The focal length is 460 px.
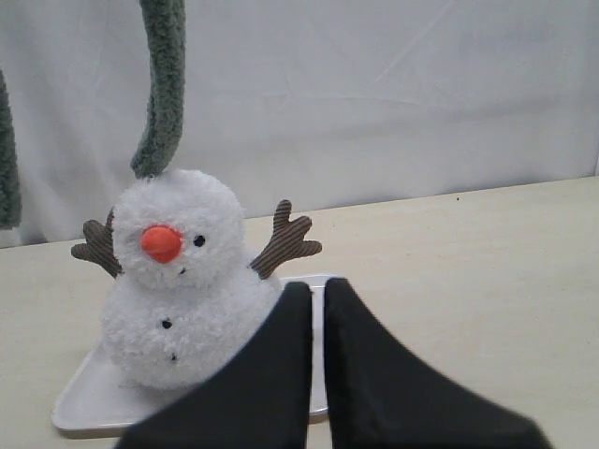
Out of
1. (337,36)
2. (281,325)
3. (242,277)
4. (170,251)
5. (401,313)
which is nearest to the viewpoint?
(281,325)

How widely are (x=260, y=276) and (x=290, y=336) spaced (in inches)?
12.35

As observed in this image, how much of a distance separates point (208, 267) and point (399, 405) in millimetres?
305

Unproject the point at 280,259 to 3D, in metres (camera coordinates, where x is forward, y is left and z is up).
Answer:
(0.402, 0.016, -0.046)

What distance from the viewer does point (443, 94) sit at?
2.097 ft

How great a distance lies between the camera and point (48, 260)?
0.70 metres

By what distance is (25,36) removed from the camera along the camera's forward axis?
0.63 m

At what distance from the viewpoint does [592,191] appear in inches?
25.04

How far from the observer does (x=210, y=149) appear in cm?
69.1

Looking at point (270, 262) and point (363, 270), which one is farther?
point (363, 270)

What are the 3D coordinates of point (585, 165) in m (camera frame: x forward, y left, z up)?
(0.675, -0.416, 0.060)

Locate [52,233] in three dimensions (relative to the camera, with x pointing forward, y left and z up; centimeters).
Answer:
(76.9, 40.6, -4.4)

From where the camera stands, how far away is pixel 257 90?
64.9cm

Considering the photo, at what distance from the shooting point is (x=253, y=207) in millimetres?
731

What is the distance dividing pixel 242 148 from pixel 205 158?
60 millimetres

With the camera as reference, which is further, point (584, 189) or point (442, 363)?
point (584, 189)

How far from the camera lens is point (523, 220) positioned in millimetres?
592

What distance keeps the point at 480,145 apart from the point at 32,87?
0.65 meters

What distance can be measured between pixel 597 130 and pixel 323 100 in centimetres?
38.5

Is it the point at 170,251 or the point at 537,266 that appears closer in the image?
the point at 170,251

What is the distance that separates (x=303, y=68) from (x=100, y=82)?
0.29 meters

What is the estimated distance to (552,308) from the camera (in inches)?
17.07

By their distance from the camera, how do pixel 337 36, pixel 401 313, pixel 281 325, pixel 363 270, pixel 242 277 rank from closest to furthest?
pixel 281 325 → pixel 242 277 → pixel 401 313 → pixel 363 270 → pixel 337 36
